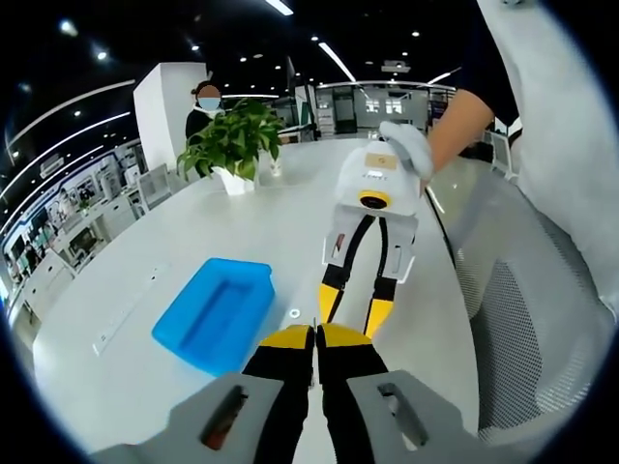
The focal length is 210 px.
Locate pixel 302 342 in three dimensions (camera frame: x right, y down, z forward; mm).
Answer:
(-6, 54, 90)

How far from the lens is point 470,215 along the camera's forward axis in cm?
28.9

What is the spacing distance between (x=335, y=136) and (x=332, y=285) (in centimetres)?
615.0

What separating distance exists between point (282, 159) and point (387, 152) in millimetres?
1112

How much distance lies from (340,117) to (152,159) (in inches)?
199.61

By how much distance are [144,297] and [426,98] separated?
688.8cm

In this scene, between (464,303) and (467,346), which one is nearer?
(467,346)

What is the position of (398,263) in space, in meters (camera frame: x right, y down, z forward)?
(0.082, 0.029, 0.182)

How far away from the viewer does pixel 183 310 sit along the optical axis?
0.24 m

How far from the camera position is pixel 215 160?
54.9 cm

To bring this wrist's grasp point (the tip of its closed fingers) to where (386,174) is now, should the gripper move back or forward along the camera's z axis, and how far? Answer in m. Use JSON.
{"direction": "forward", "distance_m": 0.023}

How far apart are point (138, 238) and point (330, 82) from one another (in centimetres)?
614.6

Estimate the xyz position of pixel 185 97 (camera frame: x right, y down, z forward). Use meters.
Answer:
(-2.016, -2.133, 2.199)

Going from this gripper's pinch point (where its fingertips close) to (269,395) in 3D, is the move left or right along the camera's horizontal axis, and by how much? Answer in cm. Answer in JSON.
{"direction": "left", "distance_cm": 1.7}

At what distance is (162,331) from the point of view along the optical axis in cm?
19.3

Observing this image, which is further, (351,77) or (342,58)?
(351,77)

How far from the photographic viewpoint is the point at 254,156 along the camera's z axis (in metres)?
0.60

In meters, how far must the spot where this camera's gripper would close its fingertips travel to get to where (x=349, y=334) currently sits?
0.03

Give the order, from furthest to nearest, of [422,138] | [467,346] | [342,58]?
[342,58] → [467,346] → [422,138]

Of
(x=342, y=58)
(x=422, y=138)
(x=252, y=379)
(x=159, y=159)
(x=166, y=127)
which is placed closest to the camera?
(x=252, y=379)

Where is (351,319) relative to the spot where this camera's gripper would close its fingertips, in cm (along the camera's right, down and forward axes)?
(4.5, 5.2, 12.7)

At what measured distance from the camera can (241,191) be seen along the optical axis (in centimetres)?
70.5

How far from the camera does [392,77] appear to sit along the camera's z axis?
426.9 cm

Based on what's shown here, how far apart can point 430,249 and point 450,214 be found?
1.89 m

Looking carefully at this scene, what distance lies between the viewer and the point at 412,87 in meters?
4.28

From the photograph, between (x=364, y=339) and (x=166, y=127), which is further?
(x=166, y=127)

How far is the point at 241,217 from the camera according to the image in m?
0.54
